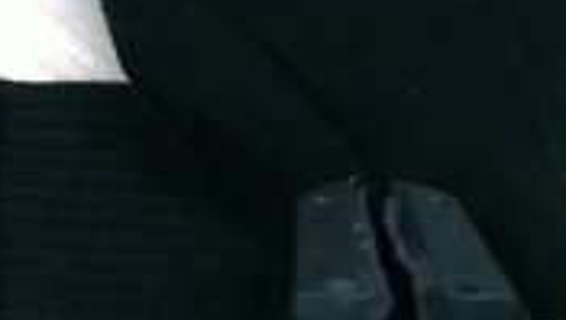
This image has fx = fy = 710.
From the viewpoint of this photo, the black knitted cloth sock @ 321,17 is 12.3 cm away.
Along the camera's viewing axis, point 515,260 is 10.1 cm out.
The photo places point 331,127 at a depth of 11.1 cm.
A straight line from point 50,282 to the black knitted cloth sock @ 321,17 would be 6.2 cm long.
